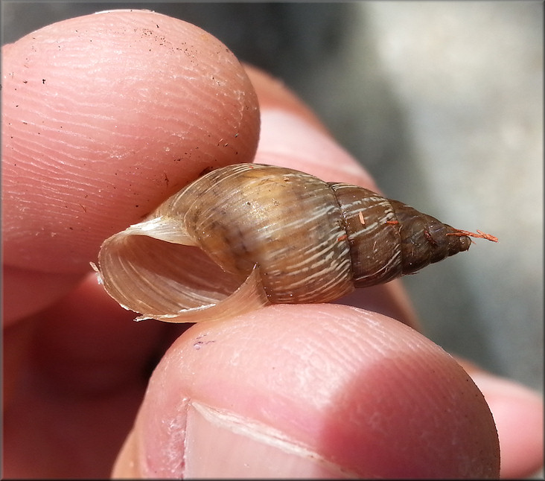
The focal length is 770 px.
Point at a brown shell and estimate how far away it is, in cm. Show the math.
Pixel: (265, 244)
Edges: (101, 262), (467, 232)
Size in pixels = √((467 - 101)² + (262 - 232)²) = 367 px
Actual size ≈ 2.2 cm
Depth = focal length × actual size / size in pixels = 770 × 2.2 / 367 = 4.6 cm
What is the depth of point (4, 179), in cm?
5.0
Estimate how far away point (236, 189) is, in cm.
4.6
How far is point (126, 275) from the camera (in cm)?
4.9
